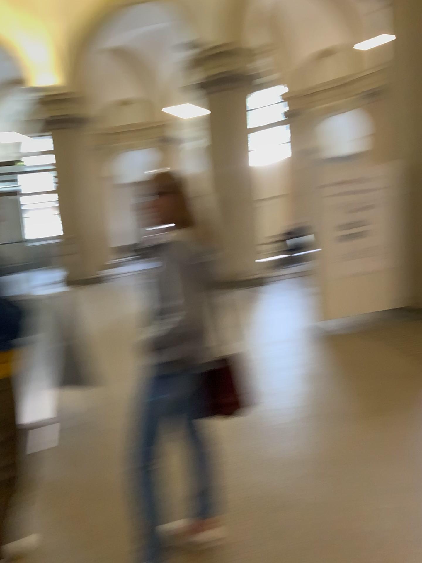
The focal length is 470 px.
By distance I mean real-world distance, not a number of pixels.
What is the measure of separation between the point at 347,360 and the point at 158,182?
3.22 meters

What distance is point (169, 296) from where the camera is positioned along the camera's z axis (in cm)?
171

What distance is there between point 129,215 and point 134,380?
2.17 ft

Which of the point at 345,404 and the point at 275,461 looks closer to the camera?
the point at 275,461

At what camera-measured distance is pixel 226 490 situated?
8.27 ft

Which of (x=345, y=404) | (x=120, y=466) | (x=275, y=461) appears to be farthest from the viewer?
(x=345, y=404)

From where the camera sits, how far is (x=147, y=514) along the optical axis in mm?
1860

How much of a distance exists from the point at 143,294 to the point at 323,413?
2159mm

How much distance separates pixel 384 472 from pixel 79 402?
2487 millimetres

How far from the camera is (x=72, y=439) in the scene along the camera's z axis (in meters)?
3.27

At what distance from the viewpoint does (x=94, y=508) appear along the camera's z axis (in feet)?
8.01

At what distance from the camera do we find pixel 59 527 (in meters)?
2.31

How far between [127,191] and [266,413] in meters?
2.18

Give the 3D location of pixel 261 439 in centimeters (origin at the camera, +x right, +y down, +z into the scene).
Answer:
(32, 104, 307)

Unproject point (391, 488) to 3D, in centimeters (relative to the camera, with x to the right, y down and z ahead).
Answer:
(92, 107, 242)

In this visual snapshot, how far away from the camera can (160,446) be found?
9.93ft

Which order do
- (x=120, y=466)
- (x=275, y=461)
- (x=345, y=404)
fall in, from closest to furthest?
(x=120, y=466), (x=275, y=461), (x=345, y=404)

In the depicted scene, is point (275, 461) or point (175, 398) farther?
point (275, 461)

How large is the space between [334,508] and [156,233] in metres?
1.61

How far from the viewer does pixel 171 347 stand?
180 centimetres

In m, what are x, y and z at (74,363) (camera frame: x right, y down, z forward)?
(-1.22, 0.74, 4.20)

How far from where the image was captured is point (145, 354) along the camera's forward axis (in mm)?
1779
